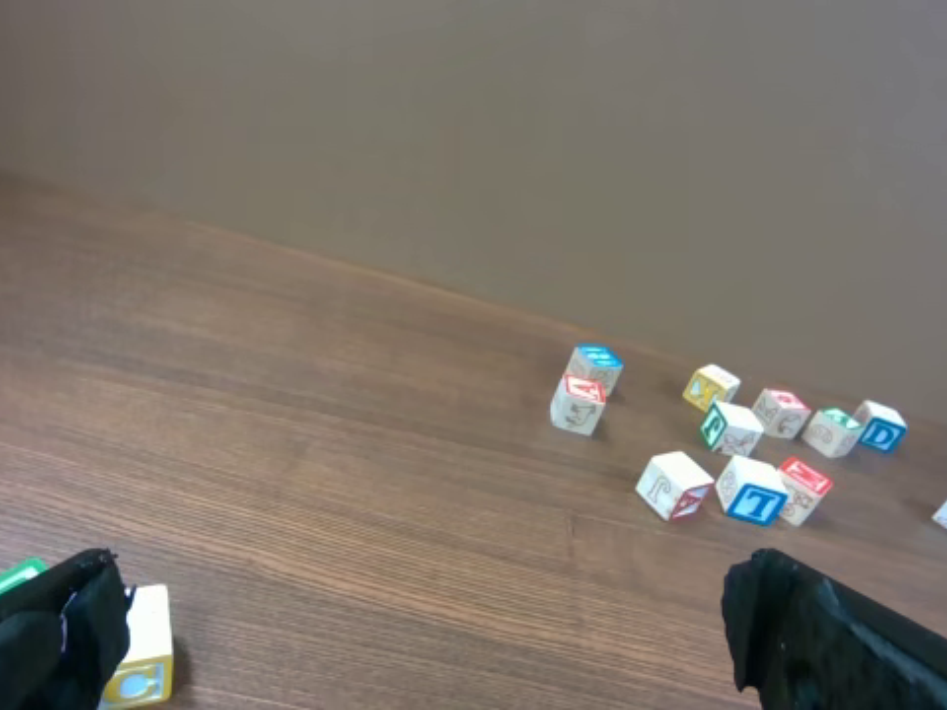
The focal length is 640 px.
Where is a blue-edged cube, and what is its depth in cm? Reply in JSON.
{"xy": [596, 363], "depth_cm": 49.7}
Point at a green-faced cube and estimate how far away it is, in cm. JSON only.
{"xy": [732, 430], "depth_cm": 47.5}
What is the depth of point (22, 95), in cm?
57.5
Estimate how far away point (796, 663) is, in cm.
8.2
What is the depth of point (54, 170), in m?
0.605
